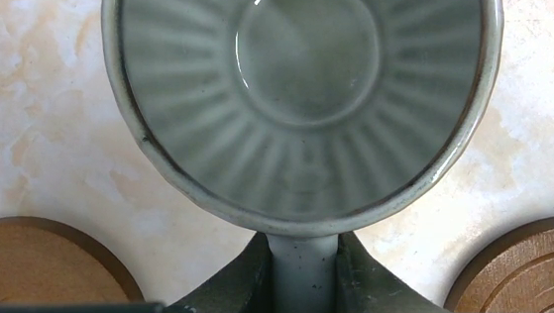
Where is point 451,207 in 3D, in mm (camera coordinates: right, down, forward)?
(75, 22, 178)

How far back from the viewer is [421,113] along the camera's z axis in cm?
12.3

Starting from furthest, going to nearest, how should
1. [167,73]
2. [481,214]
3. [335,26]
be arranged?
[481,214]
[335,26]
[167,73]

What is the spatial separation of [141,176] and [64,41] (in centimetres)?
6.3

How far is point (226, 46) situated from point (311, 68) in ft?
0.10

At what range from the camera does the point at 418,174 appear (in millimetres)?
107

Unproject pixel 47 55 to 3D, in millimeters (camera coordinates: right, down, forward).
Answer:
(-95, -42, 185)

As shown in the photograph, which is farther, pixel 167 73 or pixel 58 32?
pixel 58 32

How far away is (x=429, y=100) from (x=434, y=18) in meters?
0.02

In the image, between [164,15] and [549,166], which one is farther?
[549,166]

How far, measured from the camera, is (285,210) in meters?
0.11

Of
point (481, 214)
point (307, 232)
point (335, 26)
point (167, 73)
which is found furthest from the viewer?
point (481, 214)

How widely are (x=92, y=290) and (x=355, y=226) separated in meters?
0.14

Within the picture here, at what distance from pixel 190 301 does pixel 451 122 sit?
7.7 cm

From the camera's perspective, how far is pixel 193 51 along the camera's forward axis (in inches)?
5.43

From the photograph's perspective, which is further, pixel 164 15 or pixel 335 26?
pixel 335 26

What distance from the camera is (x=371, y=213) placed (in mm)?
105

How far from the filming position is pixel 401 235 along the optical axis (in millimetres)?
183

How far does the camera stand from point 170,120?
12.2 cm

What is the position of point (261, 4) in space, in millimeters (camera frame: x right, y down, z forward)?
(-5, -54, 155)

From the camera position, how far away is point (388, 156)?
0.12 m

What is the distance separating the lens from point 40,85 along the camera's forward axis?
18.8 cm

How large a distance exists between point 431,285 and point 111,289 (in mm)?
142
